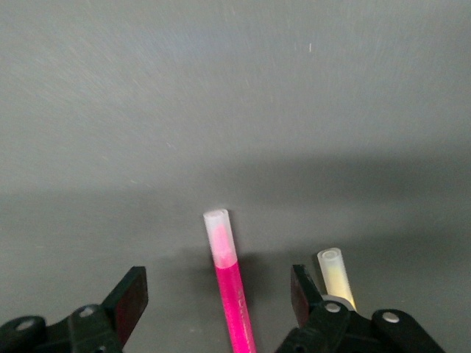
forward gap from the jaw tips along the gripper's pointing direction to the pink marker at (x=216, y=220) (cm):
2.4
sideways and up-down fingertip shift to the pink marker (cm; use signs: + is left and up):
[0.3, 3.4]
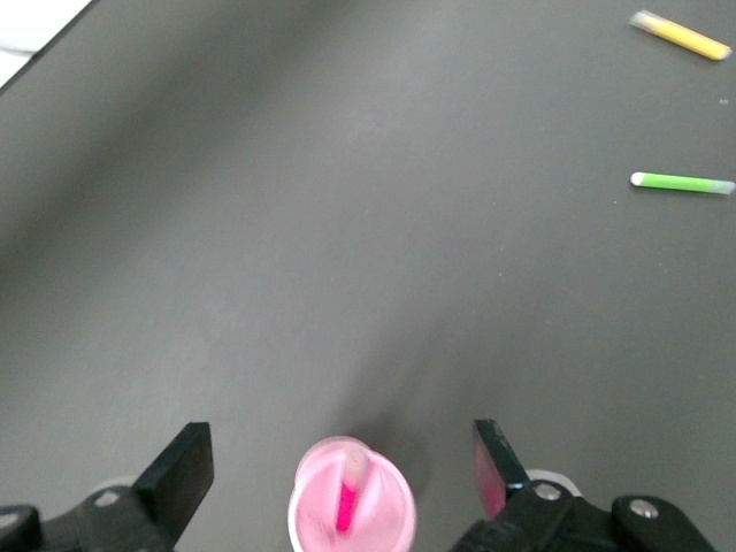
forward gap from the jaw tips along the gripper's pointing direction to the pink cup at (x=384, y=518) (cm):
17.7
sideways and up-down fingertip shift to the pink cup (cm; use signs: + is left and up):
[-2.0, -14.2]
